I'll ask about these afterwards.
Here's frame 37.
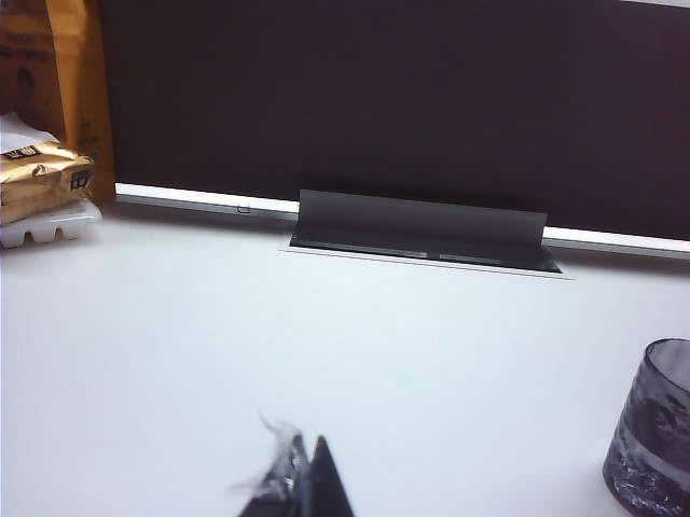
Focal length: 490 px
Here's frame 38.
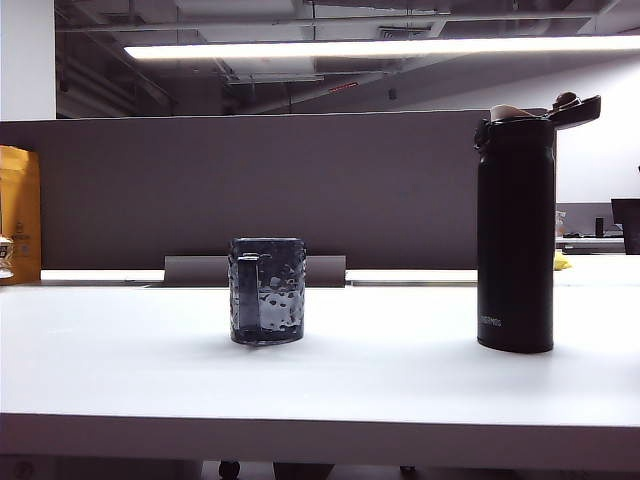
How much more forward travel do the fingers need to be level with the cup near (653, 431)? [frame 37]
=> roughly 14.4 centimeters
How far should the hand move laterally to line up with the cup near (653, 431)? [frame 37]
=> right by 18.7 centimeters
